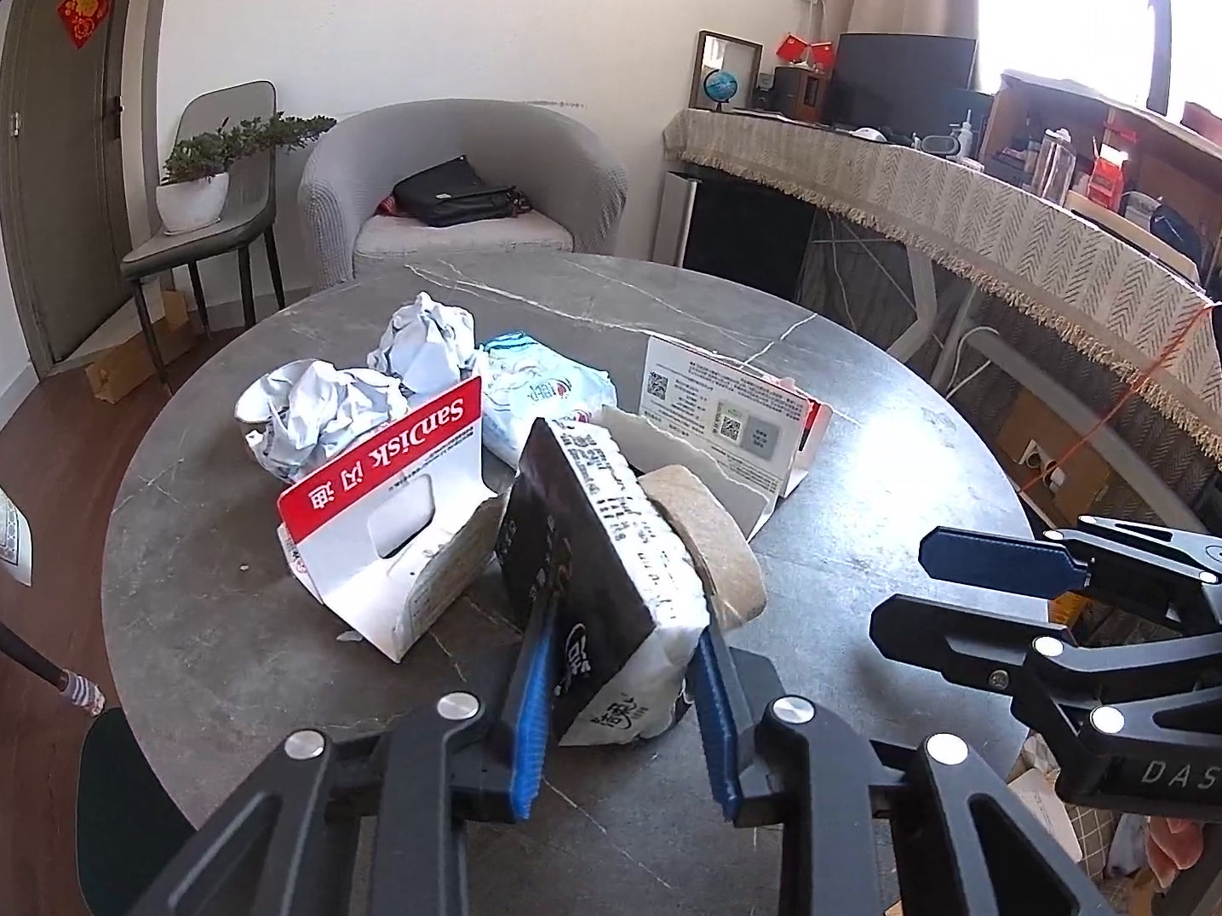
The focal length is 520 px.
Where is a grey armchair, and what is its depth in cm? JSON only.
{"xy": [542, 163], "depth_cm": 114.0}
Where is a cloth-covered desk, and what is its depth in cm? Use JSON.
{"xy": [1009, 201], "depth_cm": 55.0}
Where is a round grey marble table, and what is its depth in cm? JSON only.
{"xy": [882, 441], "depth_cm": 25.8}
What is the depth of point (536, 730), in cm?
8.0
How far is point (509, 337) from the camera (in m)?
0.249
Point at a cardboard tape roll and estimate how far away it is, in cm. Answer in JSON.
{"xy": [712, 542], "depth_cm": 13.9}
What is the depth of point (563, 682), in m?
0.108
